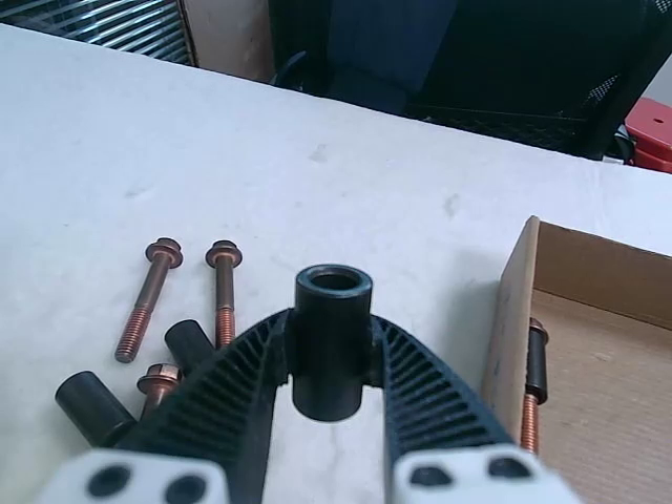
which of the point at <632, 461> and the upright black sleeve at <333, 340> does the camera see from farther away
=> The point at <632, 461>
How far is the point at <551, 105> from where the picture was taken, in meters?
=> Around 0.635 meters
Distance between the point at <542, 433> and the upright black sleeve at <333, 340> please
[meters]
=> Around 0.154 meters
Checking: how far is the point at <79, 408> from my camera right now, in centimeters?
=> Around 19.0 centimeters
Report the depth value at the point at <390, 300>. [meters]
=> Around 0.270 meters
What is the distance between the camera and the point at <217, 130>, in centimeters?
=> Around 38.0 centimeters
